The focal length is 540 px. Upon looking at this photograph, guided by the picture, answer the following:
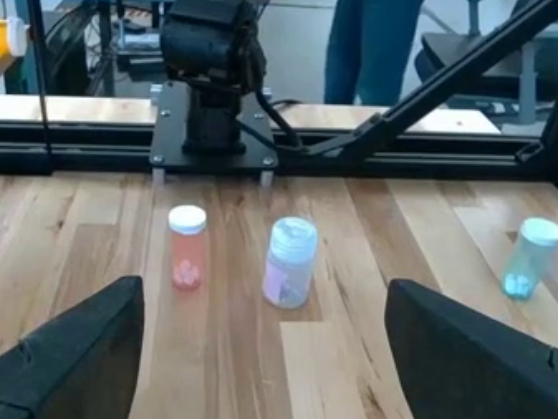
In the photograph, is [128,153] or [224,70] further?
[128,153]

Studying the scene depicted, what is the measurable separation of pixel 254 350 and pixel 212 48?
265 mm

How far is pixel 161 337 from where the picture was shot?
1.172ft

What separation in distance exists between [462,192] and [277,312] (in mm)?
266

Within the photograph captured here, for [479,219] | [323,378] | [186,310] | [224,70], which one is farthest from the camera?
[479,219]

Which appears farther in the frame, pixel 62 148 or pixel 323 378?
pixel 62 148

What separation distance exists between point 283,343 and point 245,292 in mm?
56

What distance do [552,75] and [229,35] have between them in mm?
1853

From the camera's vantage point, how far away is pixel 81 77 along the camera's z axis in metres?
2.193

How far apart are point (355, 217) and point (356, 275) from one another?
0.082m

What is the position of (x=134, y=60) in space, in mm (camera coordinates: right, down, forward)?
(-670, -691, 2436)

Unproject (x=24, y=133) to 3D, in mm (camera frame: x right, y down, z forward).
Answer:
(-268, -80, 540)

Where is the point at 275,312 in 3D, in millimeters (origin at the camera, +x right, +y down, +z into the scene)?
(-3, 74, 390)

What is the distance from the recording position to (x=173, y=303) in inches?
15.18

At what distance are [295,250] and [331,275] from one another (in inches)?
2.87

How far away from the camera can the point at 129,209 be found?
1.569 feet

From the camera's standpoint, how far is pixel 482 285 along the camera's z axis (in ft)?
1.446

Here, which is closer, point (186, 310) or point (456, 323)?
point (456, 323)

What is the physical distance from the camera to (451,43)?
2286 millimetres

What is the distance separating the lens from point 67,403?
2.43 inches

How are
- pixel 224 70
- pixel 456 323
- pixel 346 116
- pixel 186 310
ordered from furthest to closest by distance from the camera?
pixel 346 116, pixel 224 70, pixel 186 310, pixel 456 323

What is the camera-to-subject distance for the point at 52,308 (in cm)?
36.7

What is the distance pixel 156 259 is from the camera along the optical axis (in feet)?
1.393
